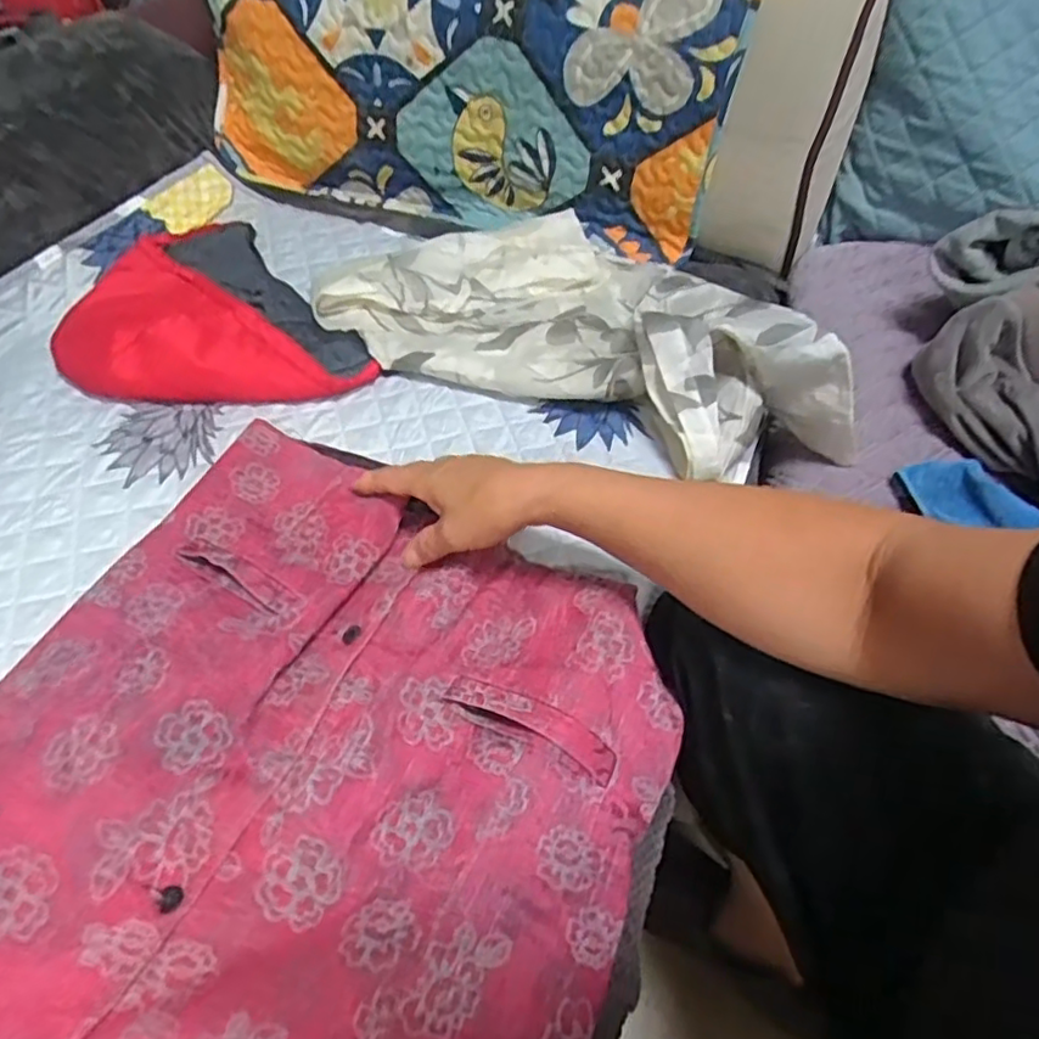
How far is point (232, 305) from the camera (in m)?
0.74
